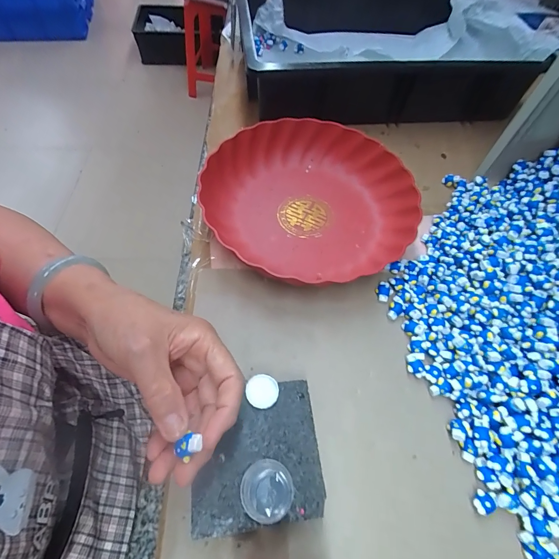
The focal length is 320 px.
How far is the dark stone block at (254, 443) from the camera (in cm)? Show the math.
Edges: (287, 380), (287, 522)
Actual span ≈ 11.3 cm
Apparent span = 522 - 380 = 142 px
Distance = focal length * actual span / apparent span = 320 * 11.3 / 142 = 25.5 cm
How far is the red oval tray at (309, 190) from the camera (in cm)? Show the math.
Edges: (197, 200), (421, 200)
Actual span ≈ 26.7 cm
Apparent span = 421 - 197 = 224 px
Distance = focal length * actual span / apparent span = 320 * 26.7 / 224 = 38.1 cm
